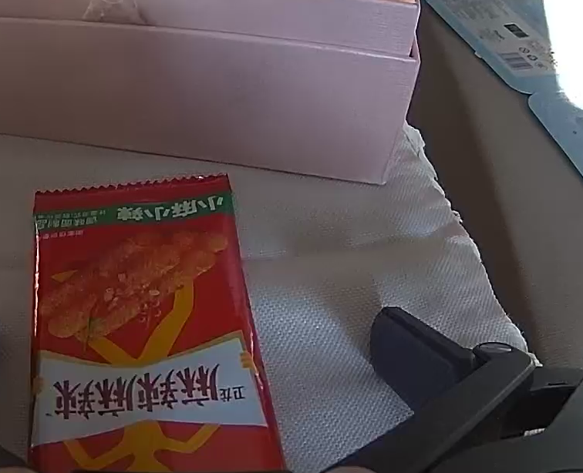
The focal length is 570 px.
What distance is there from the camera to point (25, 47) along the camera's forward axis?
0.17 meters

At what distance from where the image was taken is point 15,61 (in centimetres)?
17.0

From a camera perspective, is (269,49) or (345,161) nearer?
(269,49)

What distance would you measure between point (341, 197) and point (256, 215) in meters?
0.03

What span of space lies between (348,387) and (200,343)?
4.1cm

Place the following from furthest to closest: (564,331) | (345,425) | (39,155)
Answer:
(564,331), (39,155), (345,425)

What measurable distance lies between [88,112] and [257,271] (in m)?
0.08

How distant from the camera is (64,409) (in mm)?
125

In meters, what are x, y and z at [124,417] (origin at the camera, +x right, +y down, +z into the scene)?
(-0.037, 0.043, 0.125)

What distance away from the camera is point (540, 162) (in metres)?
0.37

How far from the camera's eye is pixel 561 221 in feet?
1.09

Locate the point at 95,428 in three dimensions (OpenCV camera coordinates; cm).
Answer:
(-4.4, 4.6, 12.3)

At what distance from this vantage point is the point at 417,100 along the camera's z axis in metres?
0.42

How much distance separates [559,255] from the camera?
12.40 inches

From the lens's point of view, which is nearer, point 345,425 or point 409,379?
point 409,379

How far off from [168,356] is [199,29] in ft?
0.31

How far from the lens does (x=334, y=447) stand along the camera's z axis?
5.43 inches

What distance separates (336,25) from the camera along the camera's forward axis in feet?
0.52

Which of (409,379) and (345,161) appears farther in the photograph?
(345,161)

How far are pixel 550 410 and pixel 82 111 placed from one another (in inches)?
6.64

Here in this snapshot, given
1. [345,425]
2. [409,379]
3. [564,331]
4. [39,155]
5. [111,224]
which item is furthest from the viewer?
[564,331]

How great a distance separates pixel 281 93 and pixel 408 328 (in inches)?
3.49

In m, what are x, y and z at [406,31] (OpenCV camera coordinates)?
(0.035, -0.059, 0.159)
